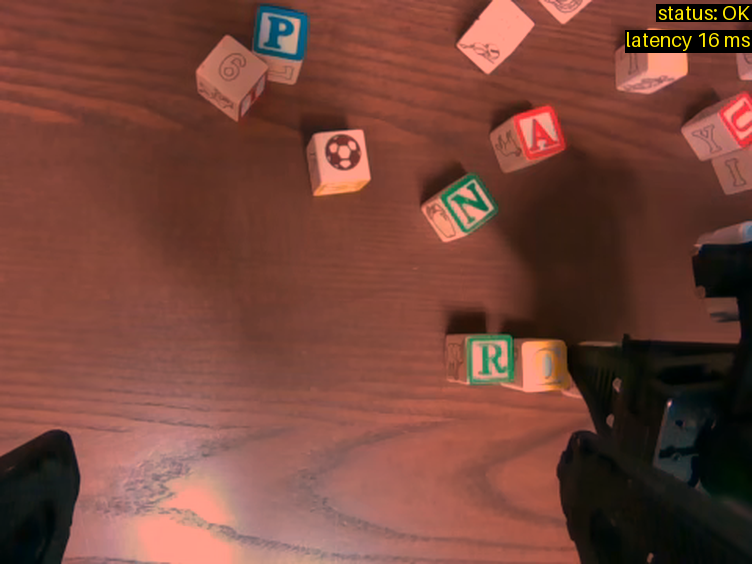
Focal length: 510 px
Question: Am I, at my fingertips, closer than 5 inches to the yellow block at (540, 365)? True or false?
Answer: False.

